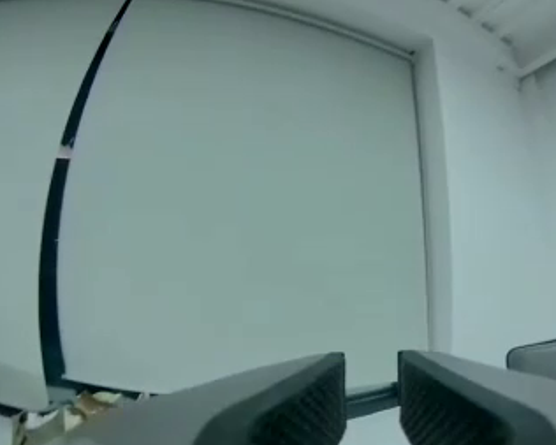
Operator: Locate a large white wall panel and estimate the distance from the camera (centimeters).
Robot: (233,201), 112.4cm
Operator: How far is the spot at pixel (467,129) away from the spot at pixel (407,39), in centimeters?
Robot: Straight line: 67.2cm.
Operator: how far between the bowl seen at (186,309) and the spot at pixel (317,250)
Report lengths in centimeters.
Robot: I can't spot any bowl.
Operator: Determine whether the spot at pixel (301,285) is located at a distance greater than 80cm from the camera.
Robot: yes
